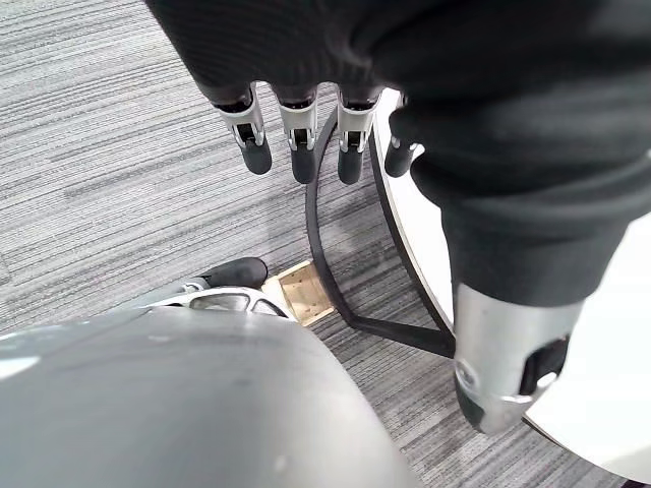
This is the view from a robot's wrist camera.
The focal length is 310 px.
Operator: Say the depth of pixel [285, 244]. Answer in centimeters.
Robot: It's about 60.4 cm away.
Operator: Is pixel [298, 143] nearer to the point the photo was taken from than pixel [243, 472]? Reply YES or NO.
Robot: NO
Operator: Give the depth of pixel [381, 230] relative to the camera. Answer in centimeters.
Robot: 65.0 cm.
Operator: Depth reading at pixel [49, 407] (centimeters)?
Robot: Looks like 10.0 cm.
